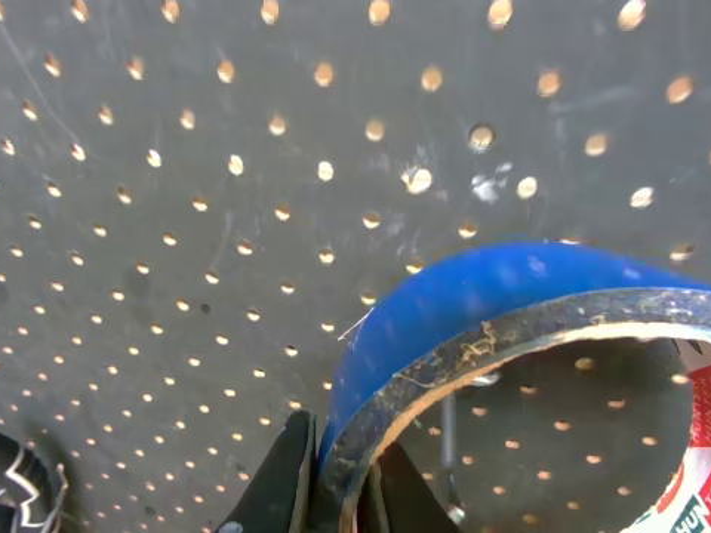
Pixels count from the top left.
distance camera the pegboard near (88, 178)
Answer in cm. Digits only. 15.0
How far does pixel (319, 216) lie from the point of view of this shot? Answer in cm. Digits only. 14.2
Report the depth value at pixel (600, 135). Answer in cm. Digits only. 11.7
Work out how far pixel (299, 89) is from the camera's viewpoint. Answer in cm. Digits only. 12.6
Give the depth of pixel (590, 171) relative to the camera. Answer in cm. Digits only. 12.1
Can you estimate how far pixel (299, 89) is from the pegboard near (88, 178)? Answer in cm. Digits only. 7.6
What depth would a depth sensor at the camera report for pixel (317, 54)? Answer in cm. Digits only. 12.1
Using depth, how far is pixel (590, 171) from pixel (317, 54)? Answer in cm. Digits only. 7.3
